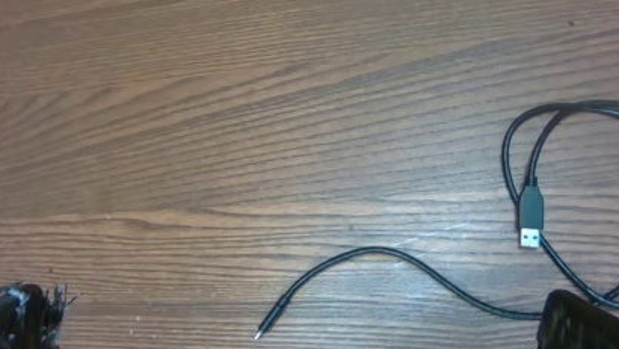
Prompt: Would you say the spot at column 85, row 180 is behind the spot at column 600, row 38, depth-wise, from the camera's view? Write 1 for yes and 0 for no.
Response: 1

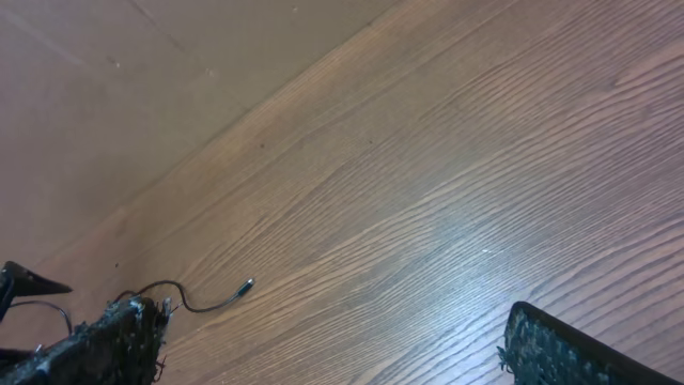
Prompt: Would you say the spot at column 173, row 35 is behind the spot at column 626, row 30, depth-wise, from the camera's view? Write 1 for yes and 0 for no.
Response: 1

